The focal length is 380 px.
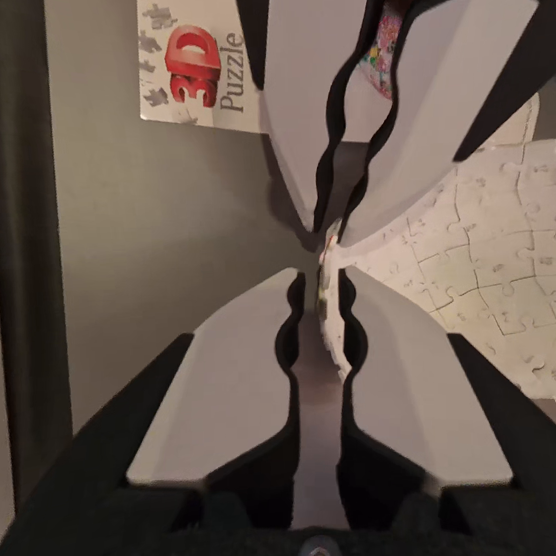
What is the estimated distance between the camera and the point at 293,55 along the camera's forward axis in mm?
111

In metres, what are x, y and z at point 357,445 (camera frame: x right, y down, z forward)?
(0.015, 0.031, 0.067)

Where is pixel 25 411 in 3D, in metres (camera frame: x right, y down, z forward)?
(-0.106, 0.058, 0.173)

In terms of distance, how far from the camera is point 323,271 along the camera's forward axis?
0.453 feet

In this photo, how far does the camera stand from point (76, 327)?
0.576ft

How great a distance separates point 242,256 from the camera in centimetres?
18.6

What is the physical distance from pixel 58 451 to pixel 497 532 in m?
0.184

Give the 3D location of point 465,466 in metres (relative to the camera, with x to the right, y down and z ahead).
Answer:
(0.032, 0.032, 0.059)

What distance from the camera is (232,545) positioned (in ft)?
0.163

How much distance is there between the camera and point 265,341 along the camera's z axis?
0.302 ft

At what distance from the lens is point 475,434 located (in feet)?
0.209

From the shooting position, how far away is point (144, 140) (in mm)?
177

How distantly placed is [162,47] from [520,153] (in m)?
0.160

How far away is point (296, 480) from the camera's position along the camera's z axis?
19.5 centimetres

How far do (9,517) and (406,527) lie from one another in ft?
0.633

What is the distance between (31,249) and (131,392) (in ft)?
0.392
